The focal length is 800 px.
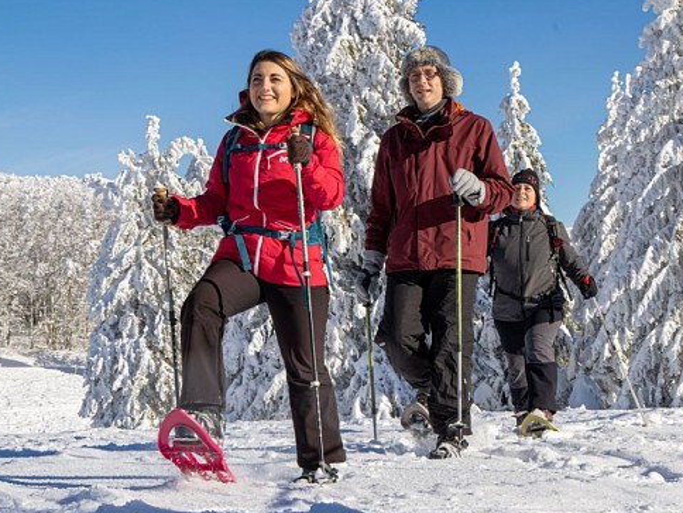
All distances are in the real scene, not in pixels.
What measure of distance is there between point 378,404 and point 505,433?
883cm

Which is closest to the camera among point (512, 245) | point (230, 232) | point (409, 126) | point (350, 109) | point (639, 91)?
point (230, 232)

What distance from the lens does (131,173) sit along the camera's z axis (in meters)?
23.0

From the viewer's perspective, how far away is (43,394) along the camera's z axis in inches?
1803

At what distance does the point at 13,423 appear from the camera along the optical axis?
38.4 metres

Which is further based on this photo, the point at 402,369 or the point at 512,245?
the point at 512,245

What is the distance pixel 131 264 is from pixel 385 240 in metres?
18.2

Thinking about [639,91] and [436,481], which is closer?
[436,481]

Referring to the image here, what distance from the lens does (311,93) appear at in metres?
4.61

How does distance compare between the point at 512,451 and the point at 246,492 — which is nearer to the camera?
the point at 246,492

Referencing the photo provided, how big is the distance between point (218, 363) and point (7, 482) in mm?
1303

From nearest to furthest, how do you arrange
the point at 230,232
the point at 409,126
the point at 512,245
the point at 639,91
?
1. the point at 230,232
2. the point at 409,126
3. the point at 512,245
4. the point at 639,91

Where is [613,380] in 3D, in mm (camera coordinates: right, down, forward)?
(6480, 2960, 18654)

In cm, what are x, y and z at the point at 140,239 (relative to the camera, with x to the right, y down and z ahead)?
(-568, -47, 2281)

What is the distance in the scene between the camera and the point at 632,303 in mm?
17471

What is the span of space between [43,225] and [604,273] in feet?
197

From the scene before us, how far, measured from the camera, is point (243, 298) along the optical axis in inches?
168

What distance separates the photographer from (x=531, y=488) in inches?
150

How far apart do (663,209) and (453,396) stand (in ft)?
45.2

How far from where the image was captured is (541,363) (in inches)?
260

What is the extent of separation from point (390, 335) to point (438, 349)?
33cm

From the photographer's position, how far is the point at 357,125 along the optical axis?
1636cm

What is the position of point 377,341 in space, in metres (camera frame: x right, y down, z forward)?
(0.24, 0.57, 5.33)
